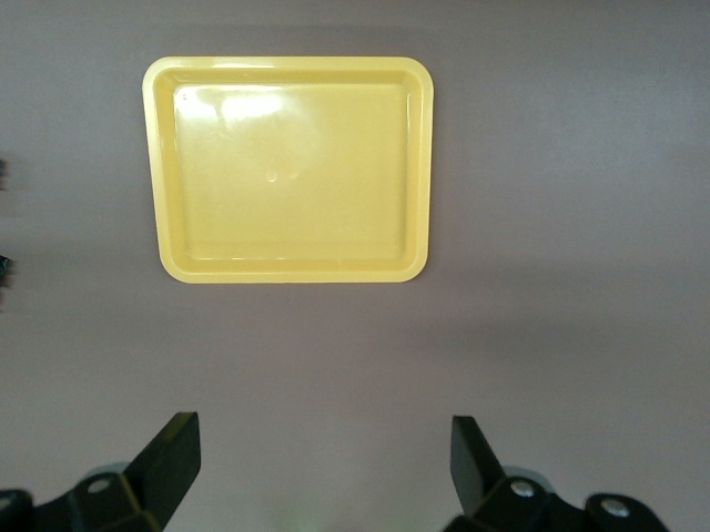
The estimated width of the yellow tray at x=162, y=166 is 0.335 m.
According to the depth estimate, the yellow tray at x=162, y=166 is 0.511 m from the camera.
